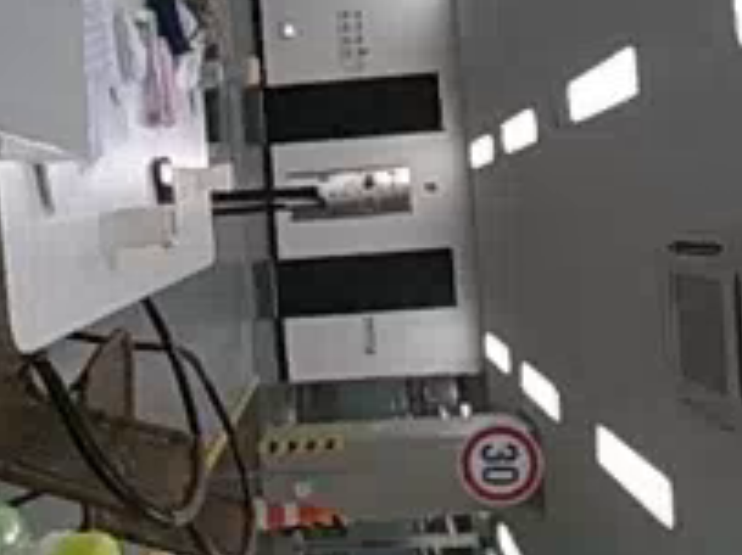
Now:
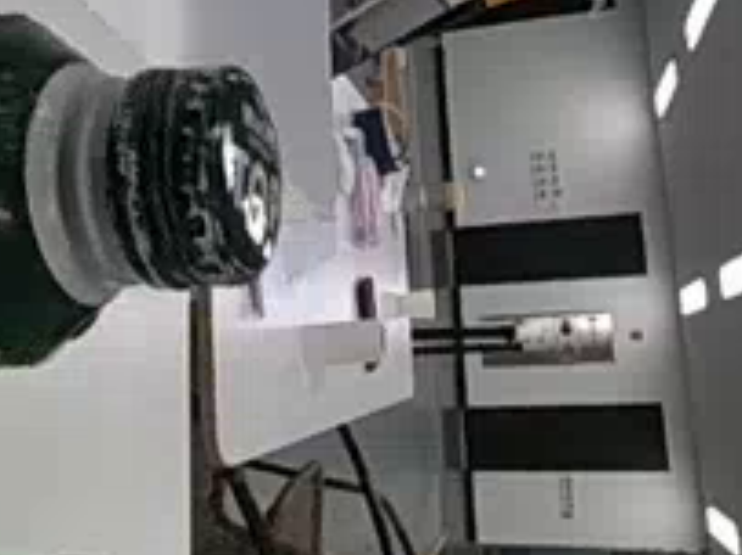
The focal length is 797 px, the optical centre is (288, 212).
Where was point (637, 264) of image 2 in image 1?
[434, 121]
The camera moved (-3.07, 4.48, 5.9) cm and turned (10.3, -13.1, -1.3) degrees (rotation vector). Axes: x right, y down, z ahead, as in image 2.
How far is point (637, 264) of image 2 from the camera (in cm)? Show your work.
Same point in image 1: (434, 121)
Lens distortion: small
Without the rotation = (434, 121) rotated by (-10.3, 13.1, 1.3) degrees = (634, 270)
Shift in y = 270 - 264 = 6 px, too small to triangulate
Depth by eye ≈ 676.1 cm
